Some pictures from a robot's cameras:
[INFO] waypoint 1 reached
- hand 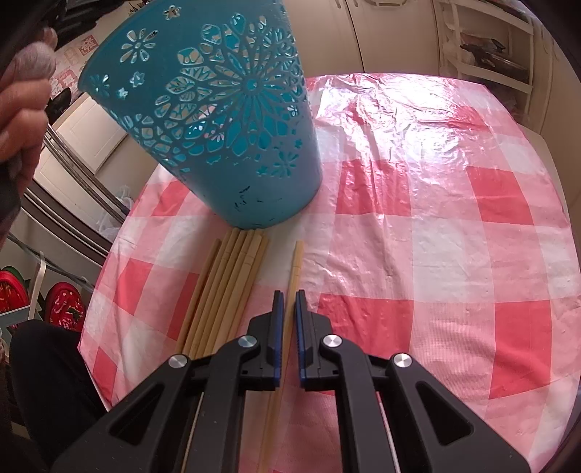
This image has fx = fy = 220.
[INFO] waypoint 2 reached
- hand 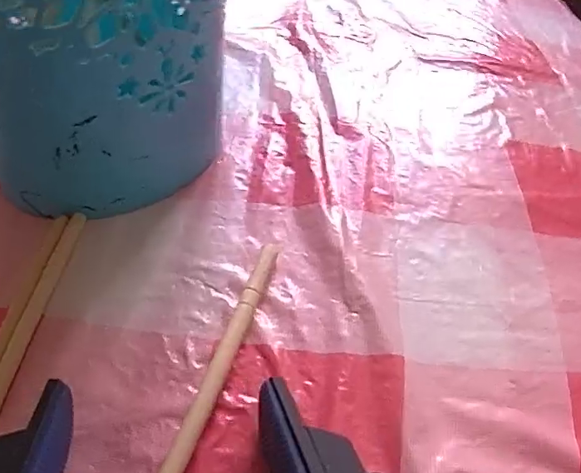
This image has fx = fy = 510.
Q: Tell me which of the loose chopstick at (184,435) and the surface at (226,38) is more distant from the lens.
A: the surface at (226,38)
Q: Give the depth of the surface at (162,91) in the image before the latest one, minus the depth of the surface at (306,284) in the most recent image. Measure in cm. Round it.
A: -9cm
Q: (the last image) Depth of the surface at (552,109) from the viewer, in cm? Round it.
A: 23cm
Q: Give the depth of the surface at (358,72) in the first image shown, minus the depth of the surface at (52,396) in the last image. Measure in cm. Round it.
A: 68cm
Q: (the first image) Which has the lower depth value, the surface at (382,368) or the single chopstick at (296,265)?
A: the surface at (382,368)
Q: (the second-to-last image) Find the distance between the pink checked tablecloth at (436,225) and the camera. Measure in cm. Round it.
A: 12cm
